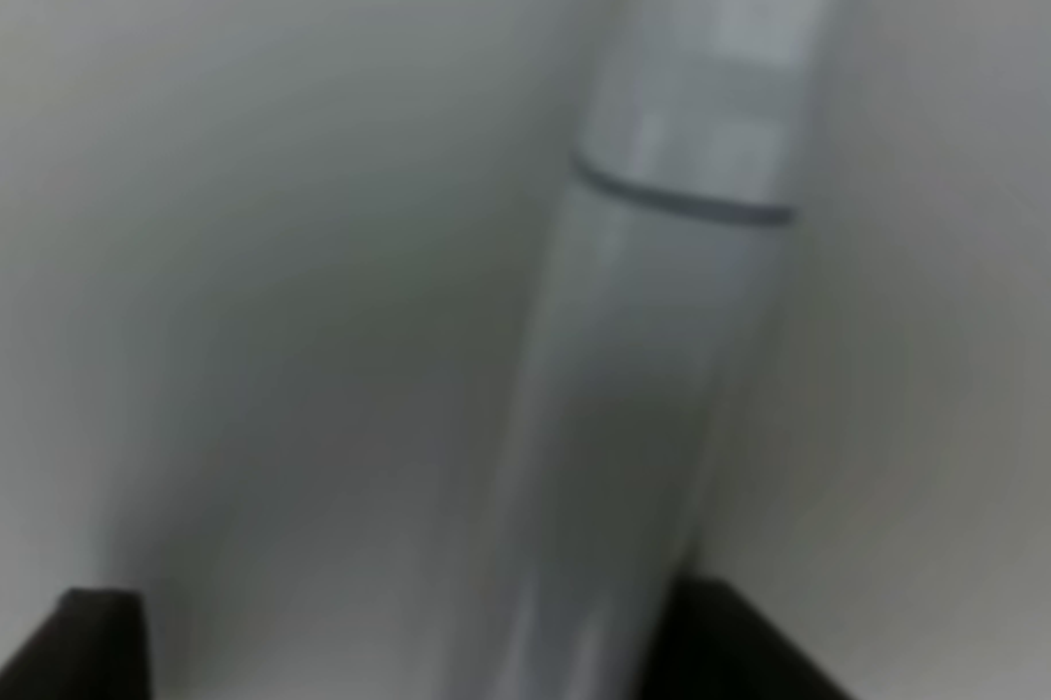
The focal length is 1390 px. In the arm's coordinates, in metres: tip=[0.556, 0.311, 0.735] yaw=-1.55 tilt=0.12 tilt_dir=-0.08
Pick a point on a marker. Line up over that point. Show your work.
Marker: pixel (659, 329)
Where the gripper would land: (399, 627)
Error right in the image ≈ 0.019 m
Error up in the image ≈ 0.031 m
Image right, in the arm's axes = (cos(yaw), sin(yaw)) = (cos(-1.55), sin(-1.55)) = (0.021, -1.000)
Image up, in the arm's axes = (-sin(yaw), cos(yaw)) = (1.000, 0.021)
Move = error right * image right + error up * image up = 0.019 * (0.021, -1.000) + 0.031 * (1.000, 0.021) = (0.031, -0.018) m
New position = tip + move = (0.556, 0.311) + (0.031, -0.018) = (0.587, 0.293) m
Distance to move = sqrt(0.031^2 + (-0.018)^2) = 0.036 m
Lined up to begin with (within 0.02 m)? 0.036 >= 0.02, so no
